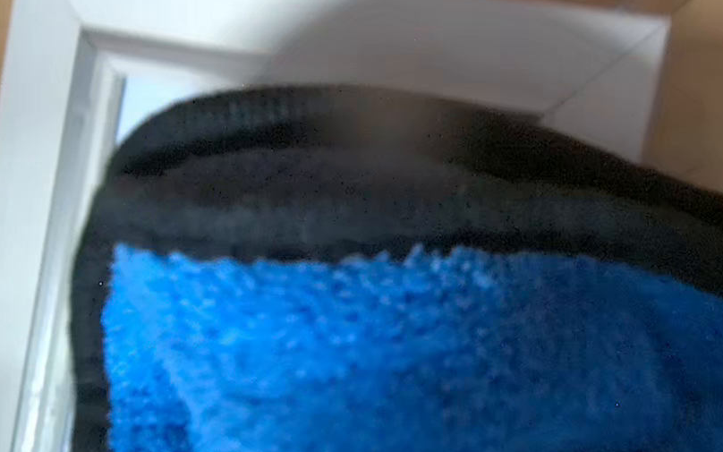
Does the gap between the lens and the spot at pixel [26, 193] exceed 20 cm?
Options: No | Yes
No
Quick one: depth of the spot at pixel [148, 0]?
Options: 14 cm | 25 cm
14 cm
Please report the distance between the lens and the spot at pixel [21, 377].
Options: 14 cm | 137 cm | 65 cm | 30 cm
14 cm
